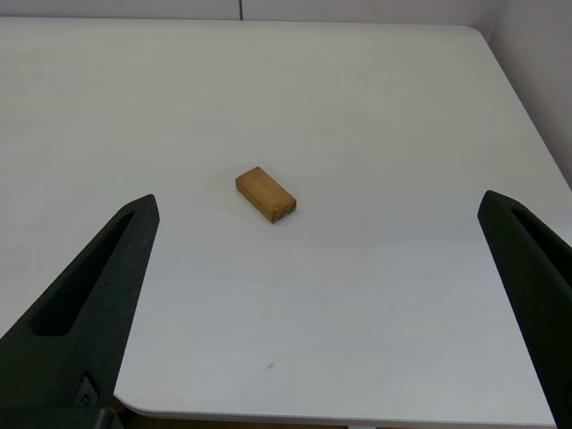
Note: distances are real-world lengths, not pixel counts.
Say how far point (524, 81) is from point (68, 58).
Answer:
64.0 cm
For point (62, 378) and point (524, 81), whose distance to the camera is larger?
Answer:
Point (524, 81)
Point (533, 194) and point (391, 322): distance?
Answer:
22.4 cm
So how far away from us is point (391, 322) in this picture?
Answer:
32.6 cm
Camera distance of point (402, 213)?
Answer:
40.6 cm
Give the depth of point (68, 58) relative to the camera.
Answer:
59.7 cm
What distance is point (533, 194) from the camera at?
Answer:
42.7 cm
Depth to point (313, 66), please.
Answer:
59.5 cm
